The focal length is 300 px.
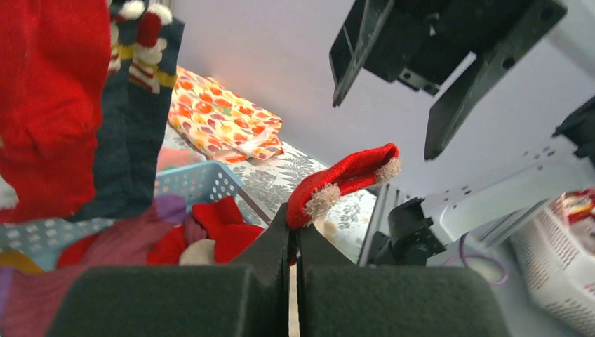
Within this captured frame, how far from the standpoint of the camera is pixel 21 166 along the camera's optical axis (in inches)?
7.25

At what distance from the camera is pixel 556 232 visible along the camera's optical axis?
2.127ft

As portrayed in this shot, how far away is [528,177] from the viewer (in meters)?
0.370

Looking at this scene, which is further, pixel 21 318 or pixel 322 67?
pixel 322 67

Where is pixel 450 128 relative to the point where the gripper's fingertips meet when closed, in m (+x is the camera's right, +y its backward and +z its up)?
(0.102, -0.049, 0.048)

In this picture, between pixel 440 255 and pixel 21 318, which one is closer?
pixel 21 318

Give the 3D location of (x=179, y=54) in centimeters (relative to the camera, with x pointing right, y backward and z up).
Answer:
(-33.9, -85.4, 33.4)

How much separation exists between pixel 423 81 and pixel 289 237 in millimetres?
206

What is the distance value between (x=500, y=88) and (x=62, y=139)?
2.381 feet

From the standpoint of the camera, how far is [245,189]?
0.444 metres

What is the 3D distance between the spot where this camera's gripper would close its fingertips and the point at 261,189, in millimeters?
445

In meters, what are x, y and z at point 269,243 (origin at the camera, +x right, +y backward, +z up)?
(-0.009, -0.095, -0.023)

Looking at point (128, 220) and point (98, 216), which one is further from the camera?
point (128, 220)

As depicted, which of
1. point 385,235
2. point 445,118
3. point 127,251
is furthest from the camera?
point 385,235

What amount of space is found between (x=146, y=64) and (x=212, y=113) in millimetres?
414

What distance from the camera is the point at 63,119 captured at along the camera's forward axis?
0.627 feet

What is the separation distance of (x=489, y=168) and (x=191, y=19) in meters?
0.835

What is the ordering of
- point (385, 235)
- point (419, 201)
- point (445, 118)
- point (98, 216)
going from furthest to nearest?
point (385, 235) > point (419, 201) > point (98, 216) > point (445, 118)

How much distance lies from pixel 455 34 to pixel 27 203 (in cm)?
32.8

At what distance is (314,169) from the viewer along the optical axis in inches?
28.37

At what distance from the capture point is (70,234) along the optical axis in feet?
1.152

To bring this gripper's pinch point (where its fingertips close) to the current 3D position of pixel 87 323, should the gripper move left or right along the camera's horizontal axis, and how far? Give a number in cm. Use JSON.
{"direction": "left", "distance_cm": 1.9}

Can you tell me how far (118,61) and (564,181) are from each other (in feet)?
1.614

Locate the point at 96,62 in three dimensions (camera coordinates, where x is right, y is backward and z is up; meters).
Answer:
(-0.139, -0.204, 0.075)

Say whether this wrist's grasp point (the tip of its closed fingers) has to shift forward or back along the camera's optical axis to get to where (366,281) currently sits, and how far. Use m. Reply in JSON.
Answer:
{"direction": "back", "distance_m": 0.116}

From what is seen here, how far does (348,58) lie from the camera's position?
0.746 feet

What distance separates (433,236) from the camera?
0.430 meters
